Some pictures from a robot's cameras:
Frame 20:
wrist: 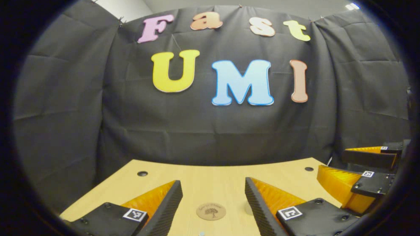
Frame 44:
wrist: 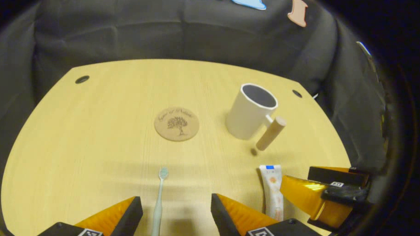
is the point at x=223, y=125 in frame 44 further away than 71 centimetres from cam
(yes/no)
No.
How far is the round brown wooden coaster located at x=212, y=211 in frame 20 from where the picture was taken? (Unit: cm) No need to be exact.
33 centimetres.
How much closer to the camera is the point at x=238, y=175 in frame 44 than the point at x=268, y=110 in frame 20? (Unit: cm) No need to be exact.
57 centimetres.
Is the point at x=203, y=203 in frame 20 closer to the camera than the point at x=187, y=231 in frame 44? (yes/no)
No.
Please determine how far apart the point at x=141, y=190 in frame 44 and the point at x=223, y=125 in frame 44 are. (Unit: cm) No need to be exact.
23 centimetres.
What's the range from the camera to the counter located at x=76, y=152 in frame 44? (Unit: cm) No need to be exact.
19 centimetres.
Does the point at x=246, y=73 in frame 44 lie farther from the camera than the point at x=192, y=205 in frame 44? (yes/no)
Yes.
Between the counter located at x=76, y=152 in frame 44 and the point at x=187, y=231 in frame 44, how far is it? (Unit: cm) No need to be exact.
26 centimetres.
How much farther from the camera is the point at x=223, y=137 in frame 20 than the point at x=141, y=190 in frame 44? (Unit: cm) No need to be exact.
67 centimetres.
